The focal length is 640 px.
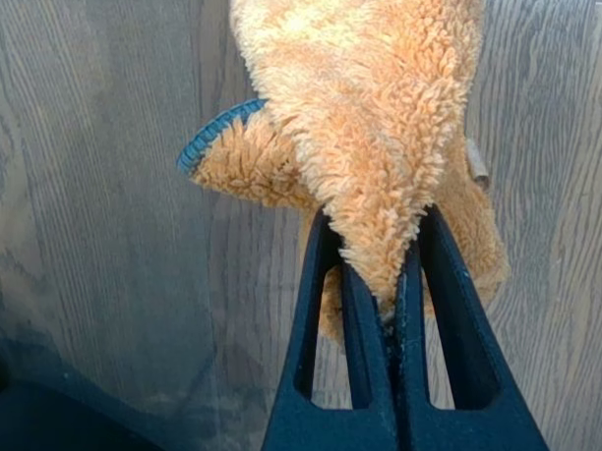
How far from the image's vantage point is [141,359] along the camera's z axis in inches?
20.12

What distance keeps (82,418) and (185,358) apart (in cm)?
9.3

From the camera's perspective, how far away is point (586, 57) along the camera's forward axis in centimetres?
38.3

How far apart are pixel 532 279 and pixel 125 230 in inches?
11.65

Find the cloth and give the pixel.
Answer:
(373, 55)

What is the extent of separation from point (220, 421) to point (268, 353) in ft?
0.266

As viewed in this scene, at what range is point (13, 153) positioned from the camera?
450 mm

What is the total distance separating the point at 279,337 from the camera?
49.3cm

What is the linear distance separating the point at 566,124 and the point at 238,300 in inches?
10.25

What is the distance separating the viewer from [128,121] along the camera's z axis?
432 millimetres

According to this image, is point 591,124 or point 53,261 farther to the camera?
point 53,261

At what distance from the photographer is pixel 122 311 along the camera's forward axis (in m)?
0.494

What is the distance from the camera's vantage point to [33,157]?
450mm

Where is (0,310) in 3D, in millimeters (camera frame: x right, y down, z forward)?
(-237, 68, 507)

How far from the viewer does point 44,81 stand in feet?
1.399

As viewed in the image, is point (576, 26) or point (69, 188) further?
point (69, 188)

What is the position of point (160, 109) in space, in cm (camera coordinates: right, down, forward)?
(-9.3, -7.6, 42.6)
